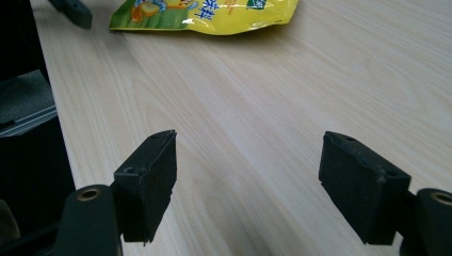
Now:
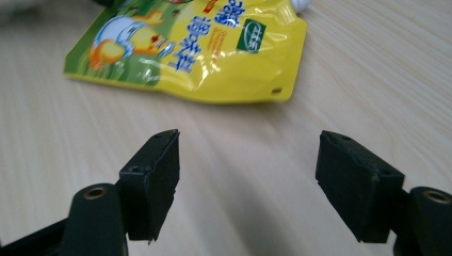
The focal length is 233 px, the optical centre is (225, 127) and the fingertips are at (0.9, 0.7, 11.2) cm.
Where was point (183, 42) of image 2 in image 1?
[205, 1]
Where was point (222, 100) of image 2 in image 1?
[236, 32]
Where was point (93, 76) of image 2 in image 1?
[134, 26]
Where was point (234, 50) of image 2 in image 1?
[245, 5]
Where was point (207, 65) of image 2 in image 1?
[224, 15]
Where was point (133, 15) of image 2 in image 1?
out of view
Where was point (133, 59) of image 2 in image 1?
[167, 12]
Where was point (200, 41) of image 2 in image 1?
[218, 1]
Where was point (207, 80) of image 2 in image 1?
[224, 24]
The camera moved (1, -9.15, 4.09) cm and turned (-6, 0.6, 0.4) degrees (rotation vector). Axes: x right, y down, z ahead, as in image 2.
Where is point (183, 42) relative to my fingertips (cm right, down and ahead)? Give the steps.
Match in image 1: (205, 1)
Lens distortion: small
Corrected for the turn = (205, 1) rotated by (6, -0.6, -0.4) degrees = (200, -33)
Disparity in y = -33 − 42 = -75 px
Pixels from centre = -33 − 127 = -160 px
Depth = (focal length × move down − pixels from centre × move ahead) / disparity = (233 × (-9.15) − (-160) × 4.09) / (-75) = (-2131.95 − (-654.4)) / (-75) = -1477.55 / (-75) = 19.7 cm
Right of the camera = (x − centre x) × depth / focal length = (183 − 225) × 19.7 / 233 = -3.6 cm
Down from the camera = (y − centre y) × depth / focal length = (42 − 127) × 19.7 / 233 = -7.2 cm
Offset = (right, down, depth) − fingertips = (-3.6, -7.2, 19.7) − (0.9, 0.7, 11.2) = (-4.5, -7.9, 8.5) cm
Between the fingers? no
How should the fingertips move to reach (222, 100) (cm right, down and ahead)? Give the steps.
Match in image 1: (236, 32)
Lens distortion: small
Corrected for the turn = (236, 32) rotated by (6, -0.6, -0.4) degrees = (233, 2)
Disparity in y = 2 − 100 = -98 px
Pixels from centre = 2 − 127 = -125 px
Depth = (focal length × move down − pixels from centre × move ahead) / disparity = (233 × (-9.15) − (-125) × 4.09) / (-98) = (-2131.95 − (-511.25)) / (-98) = -1620.7 / (-98) = 16.5 cm
Right of the camera = (x − centre x) × depth / focal length = (222 − 225) × 16.5 / 233 = -0.2 cm
Down from the camera = (y − centre y) × depth / focal length = (100 − 127) × 16.5 / 233 = -1.9 cm
Offset = (right, down, depth) − fingertips = (-0.2, -1.9, 16.5) − (0.9, 0.7, 11.2) = (-1.1, -2.6, 5.3) cm
Between the fingers? no
